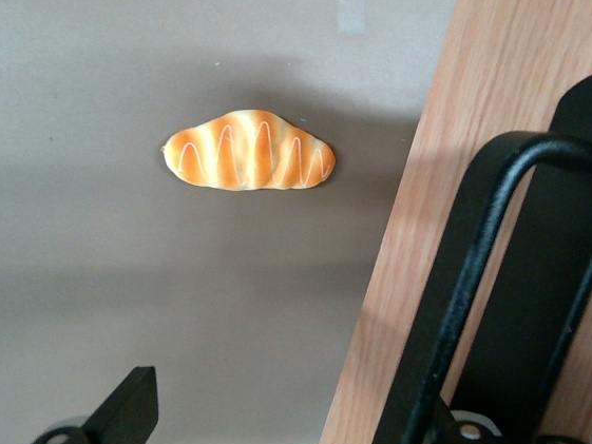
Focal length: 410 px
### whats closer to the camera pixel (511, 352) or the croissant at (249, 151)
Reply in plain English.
In the comparison between pixel (511, 352) and the croissant at (249, 151), the closer to the camera is pixel (511, 352).

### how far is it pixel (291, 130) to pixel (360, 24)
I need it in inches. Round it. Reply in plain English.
The 3D distance between pixel (291, 130) and pixel (360, 24) comes to 4in.

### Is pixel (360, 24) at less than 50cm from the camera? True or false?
true

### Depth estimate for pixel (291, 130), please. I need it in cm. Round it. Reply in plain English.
The camera is separated from pixel (291, 130) by 32cm.

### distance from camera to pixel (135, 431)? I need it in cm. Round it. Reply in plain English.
The distance between the lens and pixel (135, 431) is 13cm.

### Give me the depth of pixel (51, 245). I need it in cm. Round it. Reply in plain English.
Seen from the camera, pixel (51, 245) lies at a depth of 32cm.

